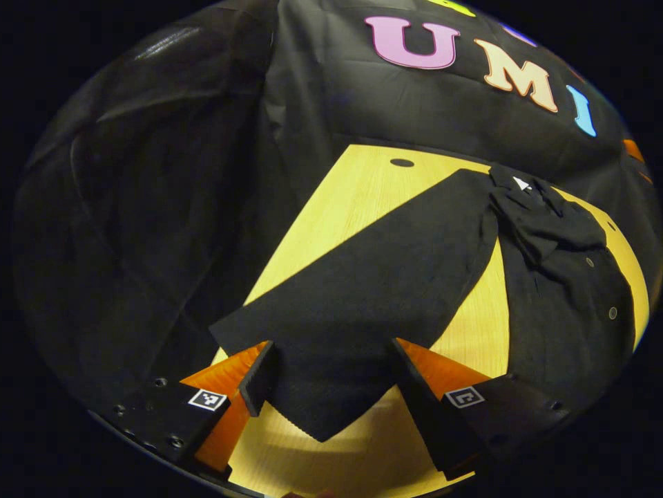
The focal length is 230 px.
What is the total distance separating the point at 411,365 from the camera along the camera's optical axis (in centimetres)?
9.4

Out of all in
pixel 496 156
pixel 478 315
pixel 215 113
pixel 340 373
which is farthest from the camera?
pixel 496 156

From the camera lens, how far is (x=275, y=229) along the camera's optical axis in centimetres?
70.3

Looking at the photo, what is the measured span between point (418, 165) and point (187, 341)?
24.58 inches

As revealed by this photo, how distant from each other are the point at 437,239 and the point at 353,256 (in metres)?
0.098

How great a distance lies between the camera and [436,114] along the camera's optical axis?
1.641 feet

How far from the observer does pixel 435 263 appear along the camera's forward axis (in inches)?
7.75

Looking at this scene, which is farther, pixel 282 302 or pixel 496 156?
pixel 496 156

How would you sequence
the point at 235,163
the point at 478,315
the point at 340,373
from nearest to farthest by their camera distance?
the point at 340,373
the point at 478,315
the point at 235,163

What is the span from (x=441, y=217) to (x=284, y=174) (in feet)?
1.941

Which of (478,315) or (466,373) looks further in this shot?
(478,315)

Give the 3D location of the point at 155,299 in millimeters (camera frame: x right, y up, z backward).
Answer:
(-296, -95, -268)

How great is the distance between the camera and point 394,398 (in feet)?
0.354

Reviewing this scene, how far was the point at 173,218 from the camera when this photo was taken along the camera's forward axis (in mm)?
290

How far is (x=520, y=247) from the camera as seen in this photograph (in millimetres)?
196

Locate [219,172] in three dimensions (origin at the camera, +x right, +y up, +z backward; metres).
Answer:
(-0.232, 0.181, -0.387)

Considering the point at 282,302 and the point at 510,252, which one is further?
the point at 510,252

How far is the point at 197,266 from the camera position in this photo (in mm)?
368

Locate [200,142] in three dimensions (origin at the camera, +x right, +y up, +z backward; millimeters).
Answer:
(-238, 220, -301)

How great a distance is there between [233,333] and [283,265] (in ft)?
0.293

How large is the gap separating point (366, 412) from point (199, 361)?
1.407 ft

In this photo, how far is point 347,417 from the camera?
9.9 centimetres

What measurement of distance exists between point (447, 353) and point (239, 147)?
1.865ft
